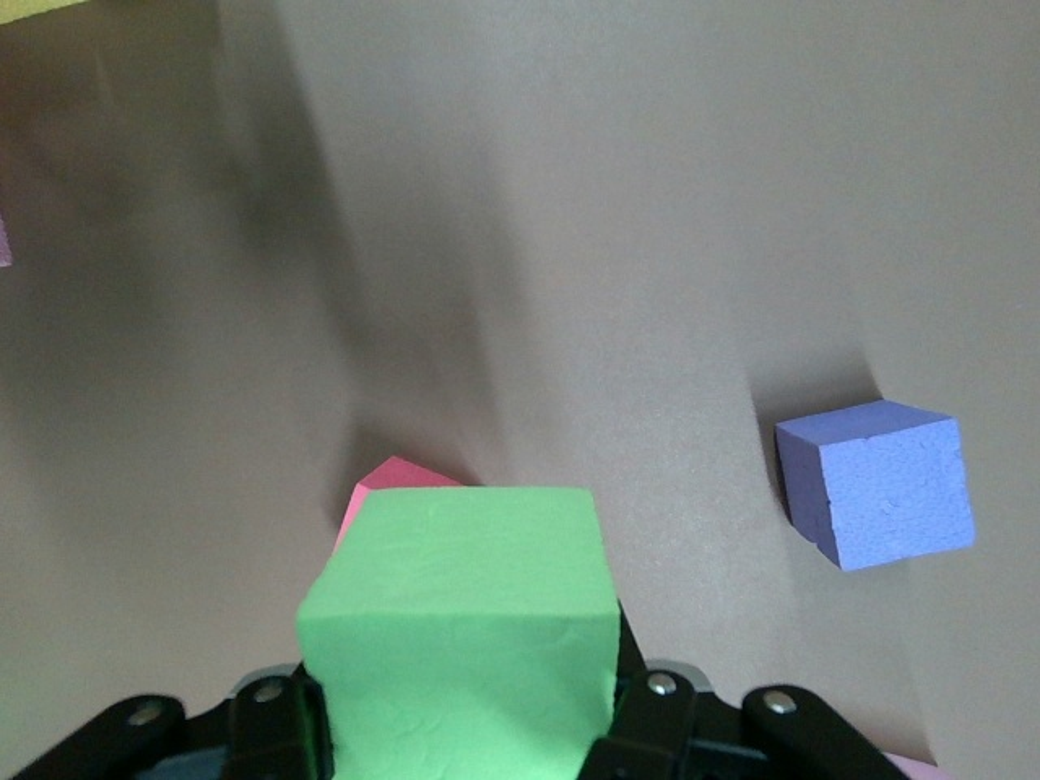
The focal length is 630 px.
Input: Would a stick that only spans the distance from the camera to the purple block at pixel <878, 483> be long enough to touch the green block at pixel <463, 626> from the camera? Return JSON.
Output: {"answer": "yes"}
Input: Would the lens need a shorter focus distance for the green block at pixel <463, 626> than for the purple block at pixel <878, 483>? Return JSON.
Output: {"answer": "yes"}
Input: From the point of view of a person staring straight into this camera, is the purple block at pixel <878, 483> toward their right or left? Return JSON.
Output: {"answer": "left"}
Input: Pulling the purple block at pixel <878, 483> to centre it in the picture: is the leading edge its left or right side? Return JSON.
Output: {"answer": "left"}
